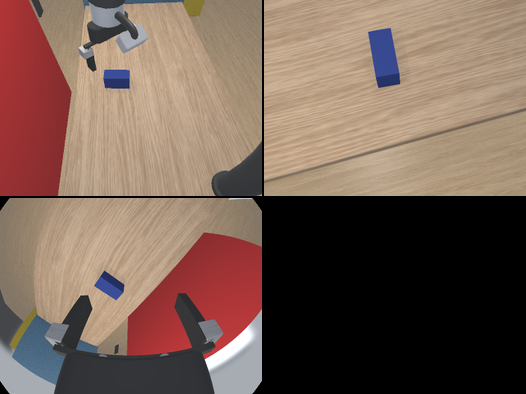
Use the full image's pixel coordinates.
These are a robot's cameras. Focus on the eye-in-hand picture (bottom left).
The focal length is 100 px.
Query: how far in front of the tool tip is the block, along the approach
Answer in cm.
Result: 21.7
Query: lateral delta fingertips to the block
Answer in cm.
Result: 7.9 to the left
